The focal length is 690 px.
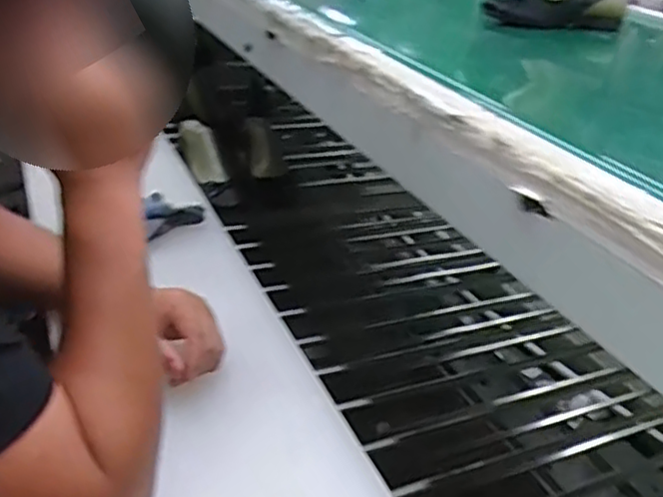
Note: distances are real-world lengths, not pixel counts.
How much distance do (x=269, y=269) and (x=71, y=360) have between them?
1.855 ft

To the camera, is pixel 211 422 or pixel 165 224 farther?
pixel 165 224

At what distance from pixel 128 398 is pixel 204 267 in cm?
44.3

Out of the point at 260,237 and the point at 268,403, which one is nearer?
the point at 268,403

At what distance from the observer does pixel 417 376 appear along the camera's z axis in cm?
86.5

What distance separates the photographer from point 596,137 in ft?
4.049

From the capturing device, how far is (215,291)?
86.3 centimetres

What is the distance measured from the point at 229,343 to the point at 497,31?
2.049 feet

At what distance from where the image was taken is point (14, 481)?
0.439 m

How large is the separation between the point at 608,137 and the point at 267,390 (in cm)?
88.3

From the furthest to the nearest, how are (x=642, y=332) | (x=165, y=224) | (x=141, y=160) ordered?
(x=165, y=224)
(x=642, y=332)
(x=141, y=160)

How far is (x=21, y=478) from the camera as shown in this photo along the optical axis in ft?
1.447

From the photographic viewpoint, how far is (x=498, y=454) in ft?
2.466

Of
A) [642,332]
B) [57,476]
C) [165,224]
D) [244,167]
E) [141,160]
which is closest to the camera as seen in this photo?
[57,476]

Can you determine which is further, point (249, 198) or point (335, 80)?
point (249, 198)

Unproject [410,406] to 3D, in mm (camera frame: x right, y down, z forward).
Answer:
(93, 185, 806)

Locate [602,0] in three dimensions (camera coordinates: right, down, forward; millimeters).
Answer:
(414, -379, 1027)

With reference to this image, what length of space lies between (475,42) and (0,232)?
2.306ft

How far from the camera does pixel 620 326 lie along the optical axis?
2.222ft

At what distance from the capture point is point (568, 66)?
3.635 feet

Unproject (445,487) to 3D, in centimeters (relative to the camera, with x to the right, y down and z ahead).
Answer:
(11.6, 24.2, 69.7)

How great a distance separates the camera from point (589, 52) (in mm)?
1101

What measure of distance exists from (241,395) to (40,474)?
20.9 cm
